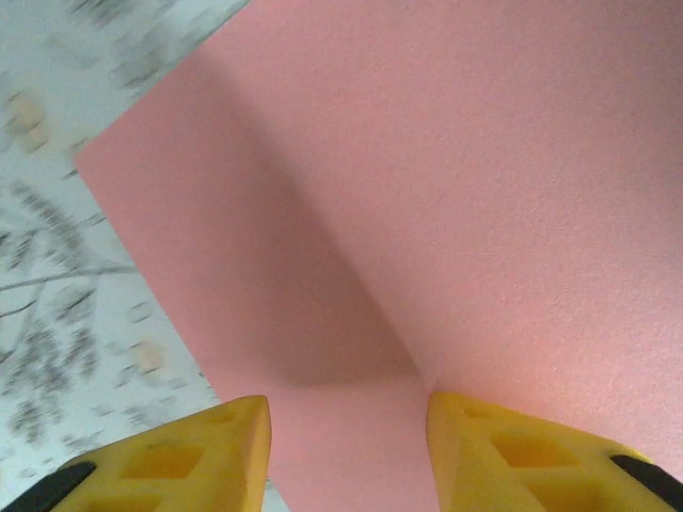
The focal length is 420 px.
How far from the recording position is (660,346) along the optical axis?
7.8cm

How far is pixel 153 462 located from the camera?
6.9cm

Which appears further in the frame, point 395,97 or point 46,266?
point 46,266

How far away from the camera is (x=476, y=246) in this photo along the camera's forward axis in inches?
3.20

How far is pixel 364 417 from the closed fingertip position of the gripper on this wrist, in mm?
6

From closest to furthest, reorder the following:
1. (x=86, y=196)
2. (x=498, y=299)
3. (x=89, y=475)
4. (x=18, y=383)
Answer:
1. (x=89, y=475)
2. (x=498, y=299)
3. (x=86, y=196)
4. (x=18, y=383)

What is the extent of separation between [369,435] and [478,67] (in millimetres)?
82

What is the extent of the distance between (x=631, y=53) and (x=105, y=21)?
0.340 ft

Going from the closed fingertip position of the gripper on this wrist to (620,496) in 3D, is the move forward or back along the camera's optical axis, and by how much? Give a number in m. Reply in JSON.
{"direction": "back", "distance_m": 0.039}

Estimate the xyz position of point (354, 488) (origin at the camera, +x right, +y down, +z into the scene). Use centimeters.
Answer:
(0.3, 5.9, 10.4)

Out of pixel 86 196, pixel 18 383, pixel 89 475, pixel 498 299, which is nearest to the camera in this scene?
pixel 89 475

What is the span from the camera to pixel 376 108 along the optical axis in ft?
0.257

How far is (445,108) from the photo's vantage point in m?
0.075

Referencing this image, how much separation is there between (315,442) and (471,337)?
0.157 feet

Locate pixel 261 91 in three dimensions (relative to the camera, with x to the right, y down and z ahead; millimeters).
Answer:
(-17, -33, 84)

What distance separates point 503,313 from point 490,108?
0.039 metres

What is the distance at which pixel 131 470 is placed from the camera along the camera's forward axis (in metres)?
0.063

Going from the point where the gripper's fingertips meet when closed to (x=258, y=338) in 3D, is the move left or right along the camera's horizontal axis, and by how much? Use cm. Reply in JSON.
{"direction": "left", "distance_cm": 2.2}

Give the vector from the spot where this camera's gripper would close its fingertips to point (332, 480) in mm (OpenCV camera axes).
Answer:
(-4, 22, 12)

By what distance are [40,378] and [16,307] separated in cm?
2.4

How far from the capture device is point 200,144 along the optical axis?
0.091m

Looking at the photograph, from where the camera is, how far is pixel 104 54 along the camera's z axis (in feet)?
0.306

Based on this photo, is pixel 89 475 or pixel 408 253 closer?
pixel 89 475

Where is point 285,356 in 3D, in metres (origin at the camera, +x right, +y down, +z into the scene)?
(-0.014, 0.024, 0.099)

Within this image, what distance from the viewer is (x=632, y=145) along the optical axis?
0.069 metres

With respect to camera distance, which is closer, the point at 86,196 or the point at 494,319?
the point at 494,319

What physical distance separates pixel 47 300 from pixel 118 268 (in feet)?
0.101
